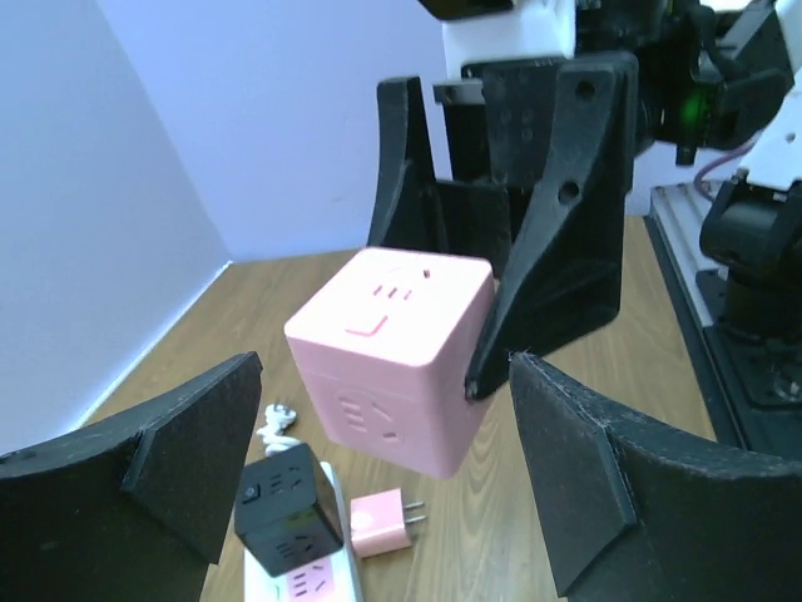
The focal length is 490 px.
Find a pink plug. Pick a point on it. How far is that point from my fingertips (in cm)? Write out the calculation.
Where the fingertips would meet: at (385, 361), depth: about 14.9 cm
Pink plug: at (382, 523), depth: about 36.5 cm
Forward = object depth - fingertip depth = 36.5 - 14.9 = 21.6 cm
Right of the fingertips: about -1.0 cm
Down from the fingertips: about 14.5 cm
Distance = sqrt(forward^2 + right^2 + down^2) = sqrt(21.6^2 + (-1.0)^2 + 14.5^2) = 26.0 cm
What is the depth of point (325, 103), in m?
0.734
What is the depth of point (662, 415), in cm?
40.7
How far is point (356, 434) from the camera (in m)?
0.182
